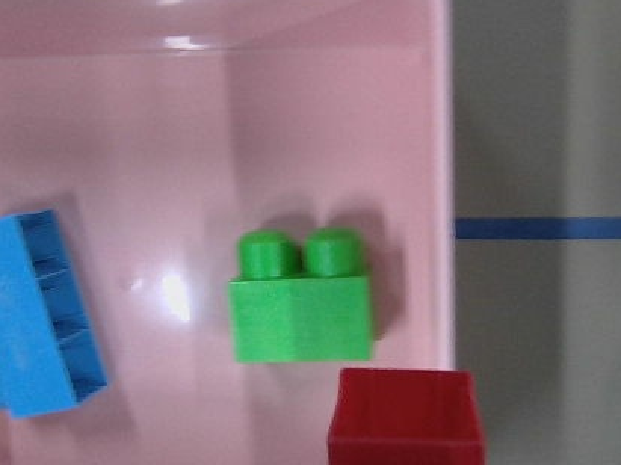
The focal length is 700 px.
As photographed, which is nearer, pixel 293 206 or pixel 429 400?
pixel 429 400

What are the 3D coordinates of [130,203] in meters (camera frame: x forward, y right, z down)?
(0.330, -0.083, -0.013)

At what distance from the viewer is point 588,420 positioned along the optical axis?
293 mm

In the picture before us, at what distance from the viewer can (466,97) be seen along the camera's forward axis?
290 millimetres

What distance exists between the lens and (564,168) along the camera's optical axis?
0.284m

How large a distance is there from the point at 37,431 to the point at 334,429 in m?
0.267

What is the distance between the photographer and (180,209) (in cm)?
32.4

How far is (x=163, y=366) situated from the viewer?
33.7cm

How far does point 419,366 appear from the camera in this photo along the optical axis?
0.307 metres

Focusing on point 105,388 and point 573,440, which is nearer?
point 573,440

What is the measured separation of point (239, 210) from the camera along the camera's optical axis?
0.316m

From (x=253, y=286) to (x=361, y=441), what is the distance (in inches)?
6.53

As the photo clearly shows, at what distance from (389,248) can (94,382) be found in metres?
0.152

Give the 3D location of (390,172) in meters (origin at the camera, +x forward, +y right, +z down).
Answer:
(0.297, 0.034, -0.025)

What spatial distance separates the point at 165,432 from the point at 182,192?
11.8 cm

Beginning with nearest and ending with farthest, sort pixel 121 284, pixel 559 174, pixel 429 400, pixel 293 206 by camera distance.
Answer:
pixel 429 400 → pixel 559 174 → pixel 293 206 → pixel 121 284

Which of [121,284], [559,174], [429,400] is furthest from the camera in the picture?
[121,284]

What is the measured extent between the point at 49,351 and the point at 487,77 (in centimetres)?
22.3

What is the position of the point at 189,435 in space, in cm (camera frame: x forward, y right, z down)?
(34.0, -5.9, 9.9)

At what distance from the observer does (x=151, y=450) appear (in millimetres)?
346

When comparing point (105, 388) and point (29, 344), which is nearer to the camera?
point (29, 344)

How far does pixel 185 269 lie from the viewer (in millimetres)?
327

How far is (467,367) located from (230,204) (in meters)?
0.128
